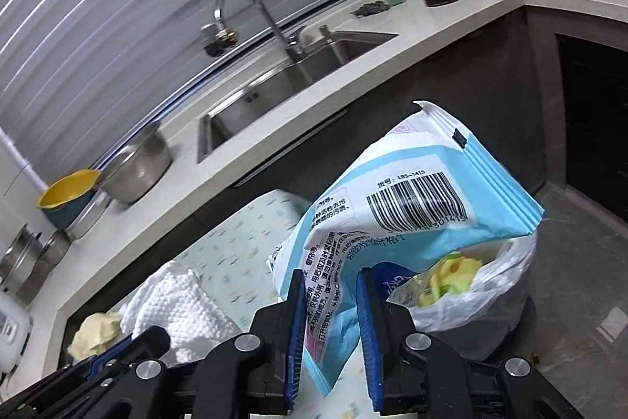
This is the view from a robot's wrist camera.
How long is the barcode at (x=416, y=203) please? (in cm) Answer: 2.9 centimeters
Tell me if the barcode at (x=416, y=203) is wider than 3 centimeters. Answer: no
